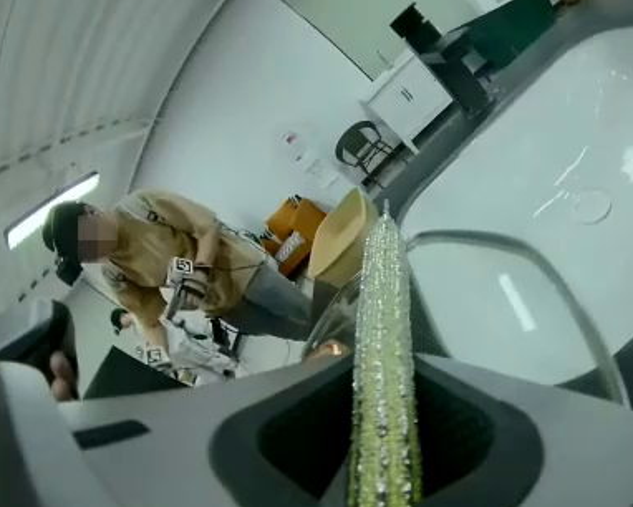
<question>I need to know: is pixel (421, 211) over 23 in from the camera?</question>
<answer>No.</answer>
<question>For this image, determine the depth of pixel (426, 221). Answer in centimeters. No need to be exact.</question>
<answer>Estimated at 28 cm.</answer>
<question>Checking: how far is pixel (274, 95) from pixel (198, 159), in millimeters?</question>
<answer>They're about 1297 mm apart.</answer>
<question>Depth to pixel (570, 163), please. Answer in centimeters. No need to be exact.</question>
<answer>14 cm.</answer>
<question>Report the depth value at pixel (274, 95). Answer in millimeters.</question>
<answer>2587 mm, roughly.</answer>
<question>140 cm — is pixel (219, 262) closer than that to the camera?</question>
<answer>Yes.</answer>
